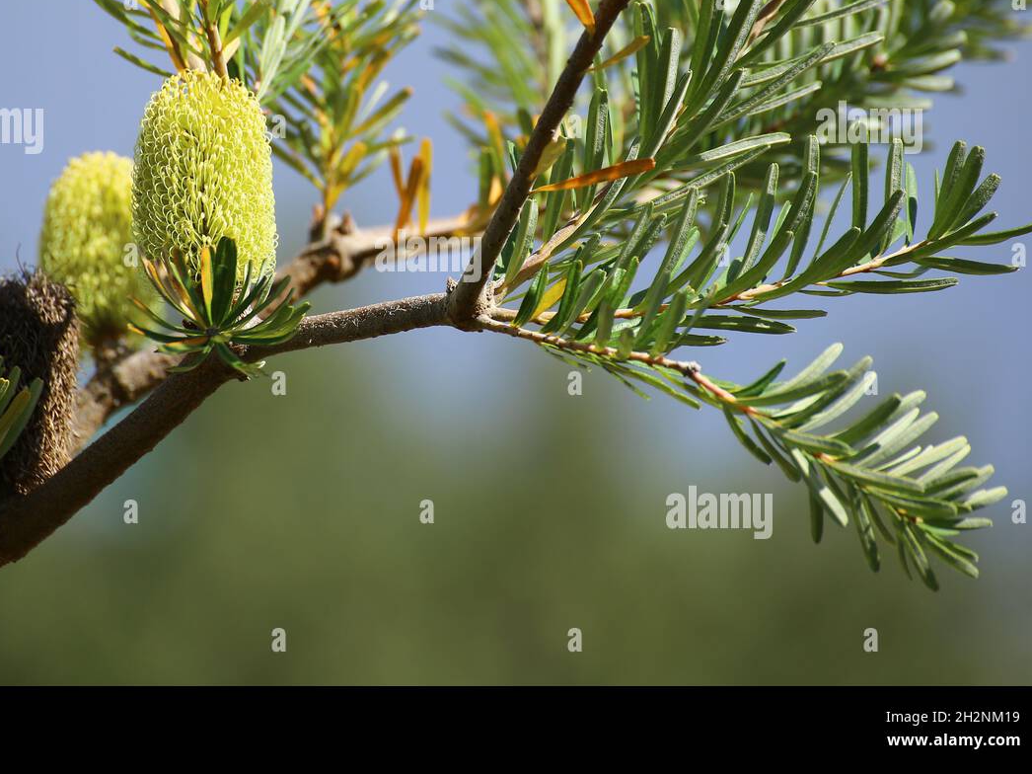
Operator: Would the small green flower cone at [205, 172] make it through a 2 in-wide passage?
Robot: Yep.
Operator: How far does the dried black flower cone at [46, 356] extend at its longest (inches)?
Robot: ~2.7 in.
